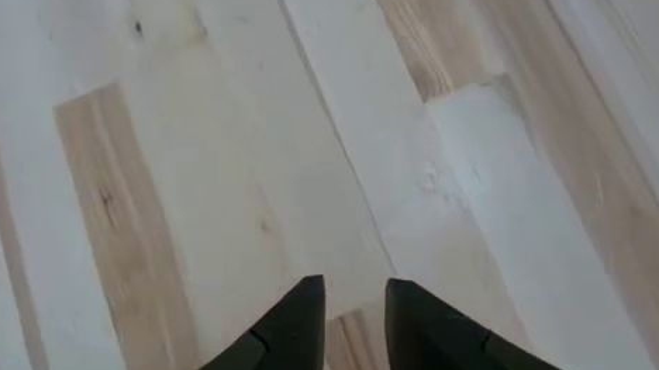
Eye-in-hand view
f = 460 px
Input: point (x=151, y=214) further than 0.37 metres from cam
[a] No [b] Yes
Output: a
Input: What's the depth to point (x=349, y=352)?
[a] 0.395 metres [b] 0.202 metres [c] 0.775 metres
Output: b
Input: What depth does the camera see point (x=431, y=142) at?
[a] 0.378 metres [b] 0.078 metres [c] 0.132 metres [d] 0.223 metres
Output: d
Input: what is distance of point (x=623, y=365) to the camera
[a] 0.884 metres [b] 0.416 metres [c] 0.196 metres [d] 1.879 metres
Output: c
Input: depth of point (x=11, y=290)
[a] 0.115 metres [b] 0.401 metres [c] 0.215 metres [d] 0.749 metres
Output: c
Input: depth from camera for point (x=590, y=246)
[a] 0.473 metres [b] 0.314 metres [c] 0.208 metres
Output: c
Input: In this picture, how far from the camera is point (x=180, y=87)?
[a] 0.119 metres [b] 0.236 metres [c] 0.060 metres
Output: b
